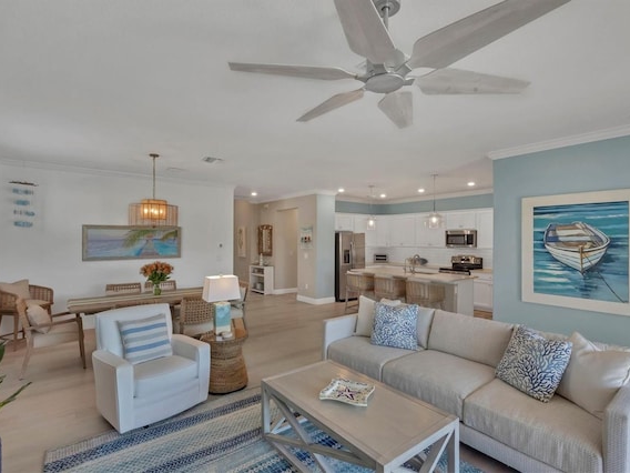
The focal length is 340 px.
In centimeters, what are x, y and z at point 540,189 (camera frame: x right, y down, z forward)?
(261, -55, 397)

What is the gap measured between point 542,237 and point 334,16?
3526 mm

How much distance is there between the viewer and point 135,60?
7.10 feet

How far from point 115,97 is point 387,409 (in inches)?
118

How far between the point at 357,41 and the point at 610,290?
3756mm

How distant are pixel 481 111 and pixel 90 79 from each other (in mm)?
3115

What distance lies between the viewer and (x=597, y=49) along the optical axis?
2.02 m

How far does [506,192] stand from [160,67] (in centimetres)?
397

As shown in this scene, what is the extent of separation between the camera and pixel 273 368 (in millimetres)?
3891

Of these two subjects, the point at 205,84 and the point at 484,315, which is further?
the point at 484,315

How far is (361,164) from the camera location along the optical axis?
511 centimetres

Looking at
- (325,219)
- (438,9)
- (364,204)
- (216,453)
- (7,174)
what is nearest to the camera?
(438,9)

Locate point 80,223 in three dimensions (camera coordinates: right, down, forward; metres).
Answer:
(-3.78, -0.21, 5.49)

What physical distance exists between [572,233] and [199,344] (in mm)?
4006

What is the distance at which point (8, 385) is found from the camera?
339 centimetres

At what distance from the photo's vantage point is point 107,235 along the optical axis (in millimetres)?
5690

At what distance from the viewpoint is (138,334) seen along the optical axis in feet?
9.76

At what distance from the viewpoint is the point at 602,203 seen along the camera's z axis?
11.6 ft

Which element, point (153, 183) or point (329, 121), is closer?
point (329, 121)

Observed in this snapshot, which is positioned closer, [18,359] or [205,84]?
[205,84]

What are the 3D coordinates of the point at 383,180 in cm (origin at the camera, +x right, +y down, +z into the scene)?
(127, -105, 641)

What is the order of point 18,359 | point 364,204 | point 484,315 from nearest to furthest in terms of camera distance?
point 18,359
point 484,315
point 364,204

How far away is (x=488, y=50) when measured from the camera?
2.05 meters
